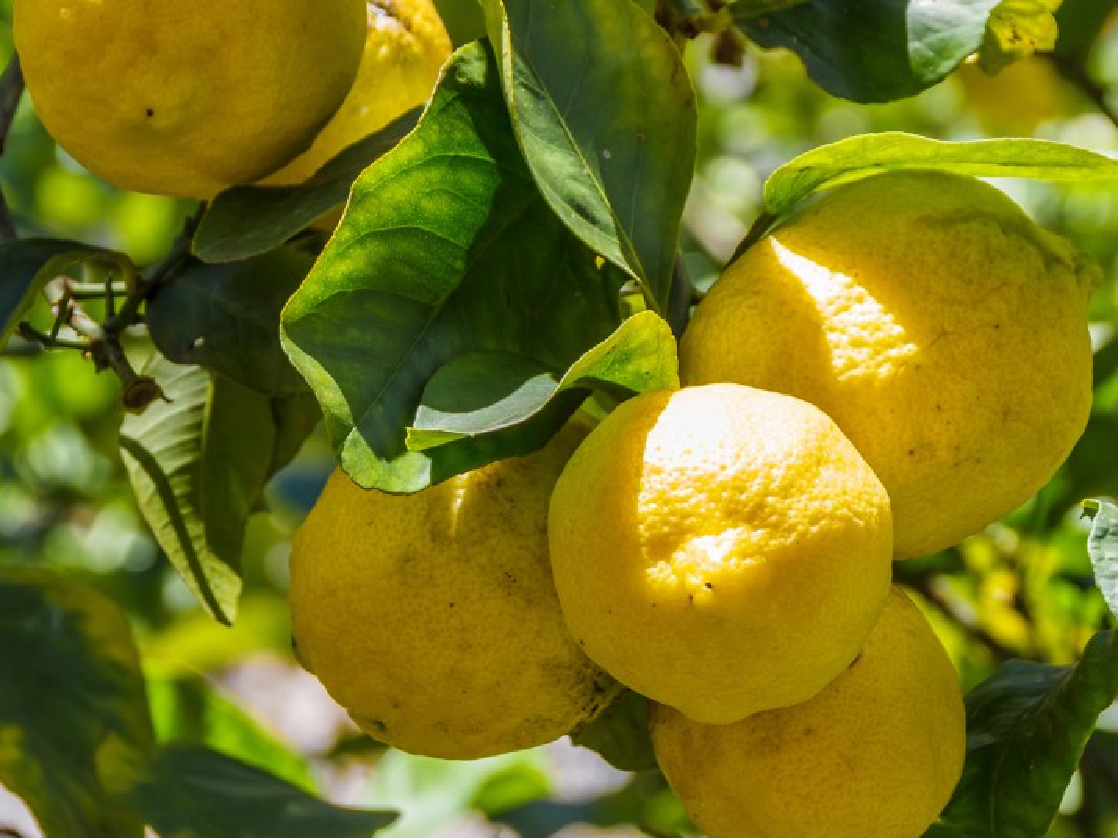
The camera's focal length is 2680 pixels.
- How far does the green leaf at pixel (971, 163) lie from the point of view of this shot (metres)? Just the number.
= 0.49
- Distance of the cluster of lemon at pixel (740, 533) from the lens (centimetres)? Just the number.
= 45
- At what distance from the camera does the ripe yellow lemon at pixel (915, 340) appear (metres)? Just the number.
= 0.48
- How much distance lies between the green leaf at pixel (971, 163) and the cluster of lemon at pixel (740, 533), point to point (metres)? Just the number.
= 0.09
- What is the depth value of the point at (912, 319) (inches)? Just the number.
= 19
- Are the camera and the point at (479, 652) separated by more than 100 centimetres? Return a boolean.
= False
